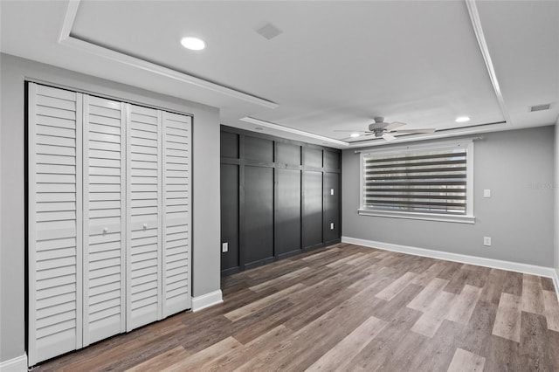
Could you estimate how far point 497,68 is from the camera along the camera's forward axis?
6.78ft

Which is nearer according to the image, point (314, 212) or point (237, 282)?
point (237, 282)

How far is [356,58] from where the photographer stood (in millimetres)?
1984

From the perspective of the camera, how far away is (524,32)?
5.17 feet

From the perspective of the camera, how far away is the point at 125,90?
2.38 metres

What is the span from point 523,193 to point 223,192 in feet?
14.9

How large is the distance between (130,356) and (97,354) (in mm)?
284

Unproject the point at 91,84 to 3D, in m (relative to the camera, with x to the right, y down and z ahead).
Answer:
(-1.54, -0.83, 2.19)

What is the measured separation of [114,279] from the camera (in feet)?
7.71

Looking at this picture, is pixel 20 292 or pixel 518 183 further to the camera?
pixel 518 183

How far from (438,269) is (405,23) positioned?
156 inches

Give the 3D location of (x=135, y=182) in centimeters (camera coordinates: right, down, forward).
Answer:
(-132, -3, 247)

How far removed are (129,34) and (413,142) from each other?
4.92 meters

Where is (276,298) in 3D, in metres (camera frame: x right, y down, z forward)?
(-0.04, 1.33, 3.18)

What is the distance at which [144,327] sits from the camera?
2.54 meters

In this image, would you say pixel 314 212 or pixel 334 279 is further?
pixel 314 212

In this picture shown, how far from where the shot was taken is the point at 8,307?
1854 mm

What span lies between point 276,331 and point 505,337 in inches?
79.3

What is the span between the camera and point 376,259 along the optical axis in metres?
4.82

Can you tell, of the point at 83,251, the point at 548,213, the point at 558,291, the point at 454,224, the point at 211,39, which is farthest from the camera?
the point at 454,224

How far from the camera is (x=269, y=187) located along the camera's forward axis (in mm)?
4637

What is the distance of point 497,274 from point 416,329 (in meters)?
2.48

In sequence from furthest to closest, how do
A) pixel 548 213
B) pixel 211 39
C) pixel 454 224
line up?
pixel 454 224, pixel 548 213, pixel 211 39
